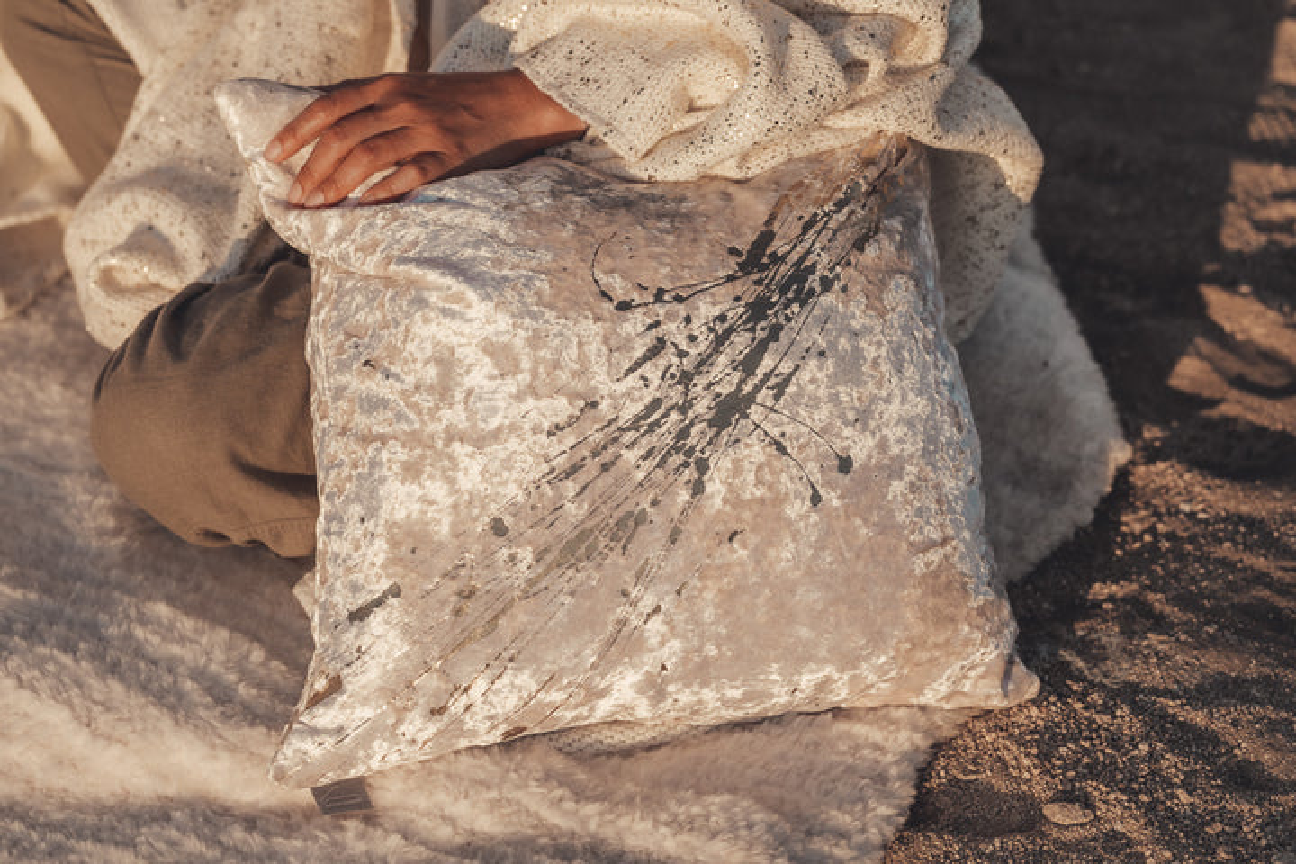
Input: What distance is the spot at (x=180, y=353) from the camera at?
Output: 40.2 inches
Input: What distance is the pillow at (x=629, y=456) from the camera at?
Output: 35.8 inches
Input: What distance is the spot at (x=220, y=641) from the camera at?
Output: 41.6 inches
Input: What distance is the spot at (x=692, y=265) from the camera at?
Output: 36.8 inches
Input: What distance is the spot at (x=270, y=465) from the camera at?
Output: 40.3 inches
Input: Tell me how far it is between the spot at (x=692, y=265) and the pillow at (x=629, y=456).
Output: 5.1 inches
